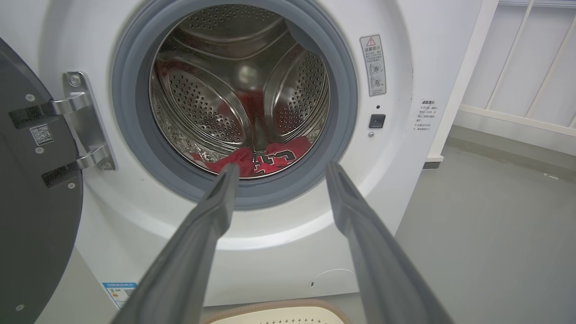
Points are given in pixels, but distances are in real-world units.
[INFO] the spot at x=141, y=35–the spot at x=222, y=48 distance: 0.382 metres
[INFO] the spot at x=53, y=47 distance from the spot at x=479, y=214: 1.246 metres
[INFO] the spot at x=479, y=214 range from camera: 0.842 metres
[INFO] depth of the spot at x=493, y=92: 1.307 metres
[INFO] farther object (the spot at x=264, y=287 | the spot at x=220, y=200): the spot at x=264, y=287
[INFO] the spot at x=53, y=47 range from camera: 0.239 metres
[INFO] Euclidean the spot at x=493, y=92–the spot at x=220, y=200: 1.833 metres
